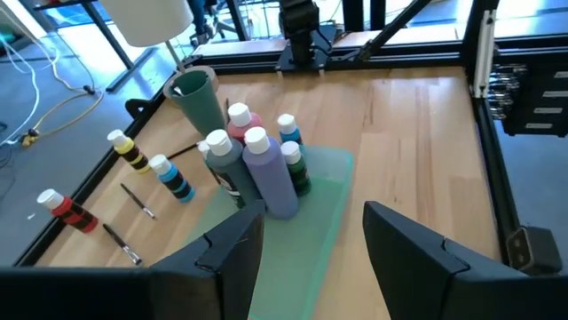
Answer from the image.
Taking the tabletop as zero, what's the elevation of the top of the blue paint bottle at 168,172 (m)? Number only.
0.100
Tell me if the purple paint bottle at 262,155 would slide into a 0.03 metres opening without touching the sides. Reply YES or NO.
NO
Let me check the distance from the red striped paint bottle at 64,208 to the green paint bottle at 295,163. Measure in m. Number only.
0.395
